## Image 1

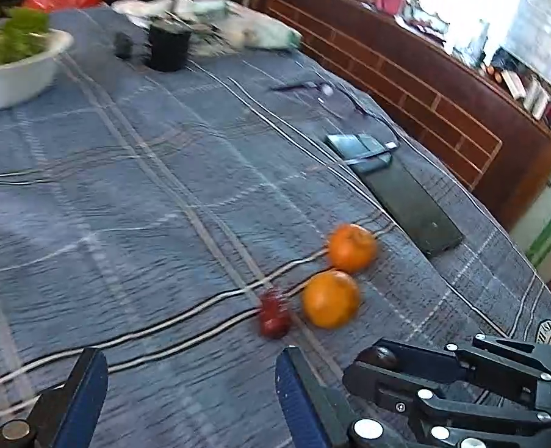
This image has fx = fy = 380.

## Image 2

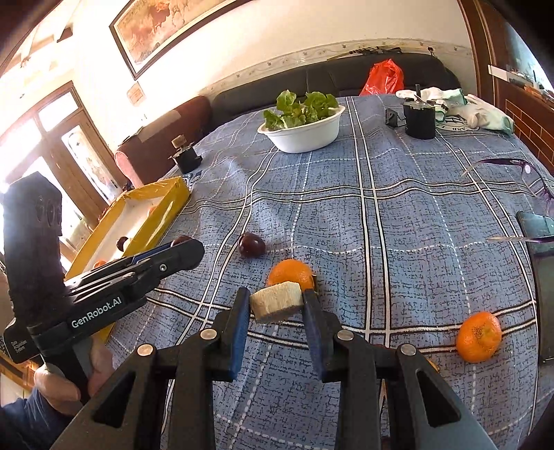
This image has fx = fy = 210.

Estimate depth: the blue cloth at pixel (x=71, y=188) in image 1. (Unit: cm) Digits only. 23.3
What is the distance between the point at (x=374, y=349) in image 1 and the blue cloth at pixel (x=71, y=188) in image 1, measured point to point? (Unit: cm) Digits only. 22.4
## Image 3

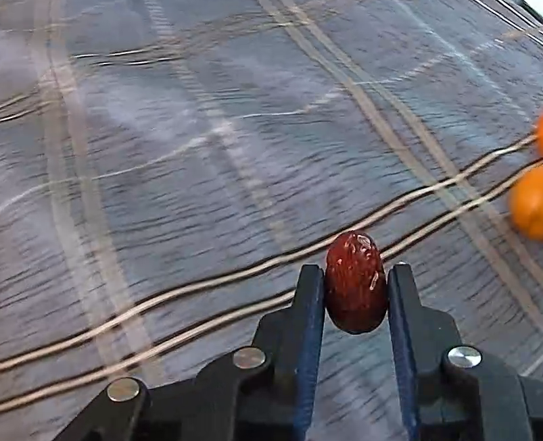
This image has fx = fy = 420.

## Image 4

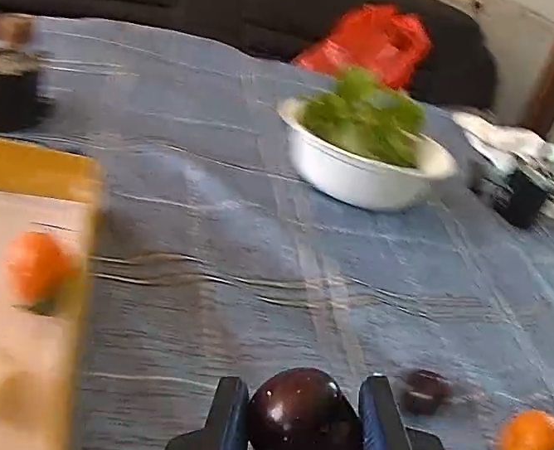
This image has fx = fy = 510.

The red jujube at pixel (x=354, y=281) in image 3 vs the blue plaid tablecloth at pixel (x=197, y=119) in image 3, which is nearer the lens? red jujube
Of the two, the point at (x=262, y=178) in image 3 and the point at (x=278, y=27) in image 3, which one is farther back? point at (x=278, y=27) in image 3
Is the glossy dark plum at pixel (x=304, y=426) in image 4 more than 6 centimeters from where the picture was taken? Yes.
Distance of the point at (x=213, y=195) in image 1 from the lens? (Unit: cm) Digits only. 27.6
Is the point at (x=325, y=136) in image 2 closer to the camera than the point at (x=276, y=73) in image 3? No.
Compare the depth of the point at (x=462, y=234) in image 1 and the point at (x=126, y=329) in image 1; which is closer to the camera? point at (x=126, y=329) in image 1
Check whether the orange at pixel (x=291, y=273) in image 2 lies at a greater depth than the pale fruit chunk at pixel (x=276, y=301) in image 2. Yes.
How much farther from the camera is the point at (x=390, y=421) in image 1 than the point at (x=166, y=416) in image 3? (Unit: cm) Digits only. 11.3
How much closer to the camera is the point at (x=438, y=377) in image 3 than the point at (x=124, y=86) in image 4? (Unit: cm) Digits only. 42.3
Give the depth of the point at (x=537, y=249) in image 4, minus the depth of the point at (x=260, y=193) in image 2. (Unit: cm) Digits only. 18.4
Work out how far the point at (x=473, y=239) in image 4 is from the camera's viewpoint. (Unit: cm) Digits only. 43.8
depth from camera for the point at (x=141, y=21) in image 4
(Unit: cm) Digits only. 137.3
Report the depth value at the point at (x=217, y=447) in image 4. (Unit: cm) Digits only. 9.1
